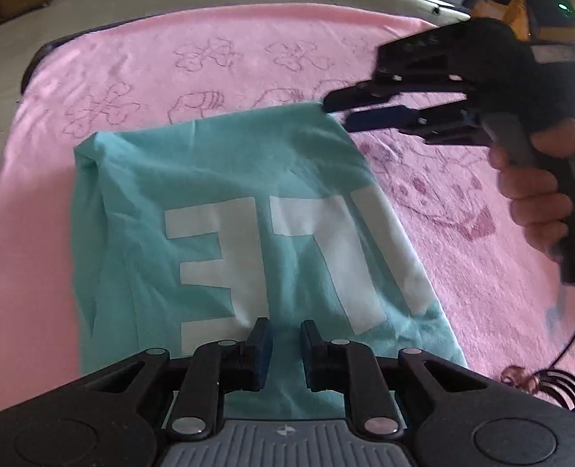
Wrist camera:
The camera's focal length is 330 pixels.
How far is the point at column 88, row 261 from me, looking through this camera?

0.157 meters

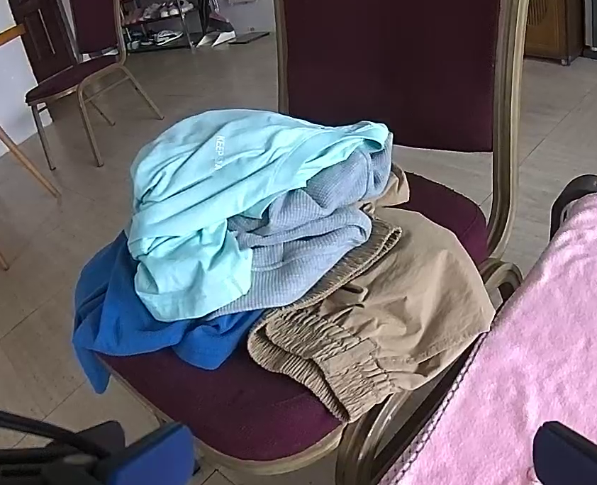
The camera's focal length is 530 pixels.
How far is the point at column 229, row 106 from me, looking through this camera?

2.423 meters

